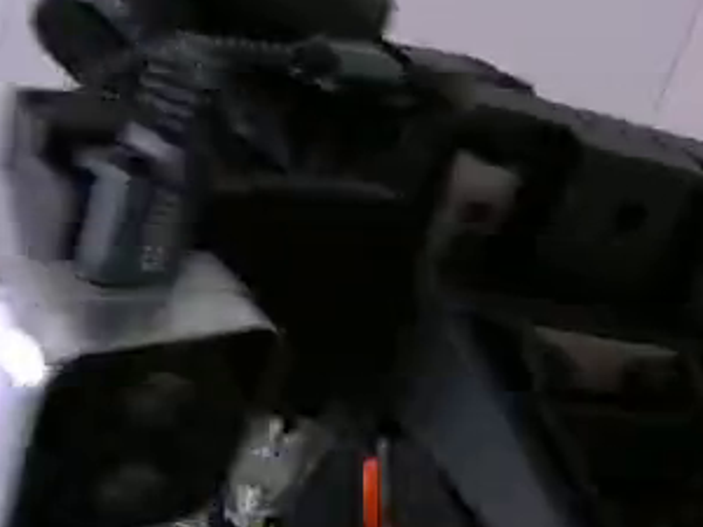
(1) If I'm looking through this camera, how far away is the spot at (x=8, y=5)? Answer in a sentence.
Solution: That's 31.0 in.
(2) From where this photo was taken, how far away is the spot at (x=659, y=59)? Answer in a sentence.
Solution: The depth is 32.7 in.
(3) The spot at (x=120, y=298) is how far from the camera? Answer in a sentence.
Solution: Its depth is about 5.3 in.
(4) How much distance separates the camera from the spot at (x=554, y=464)? Answer in a sentence.
Solution: That's 5.2 in.
(5) distance camera the spot at (x=444, y=282)
Tell me briefly.
Solution: 5.9 in or so.
(6) Quick one: depth of the spot at (x=591, y=296)? Answer in a sentence.
Solution: The depth is 6.4 in.
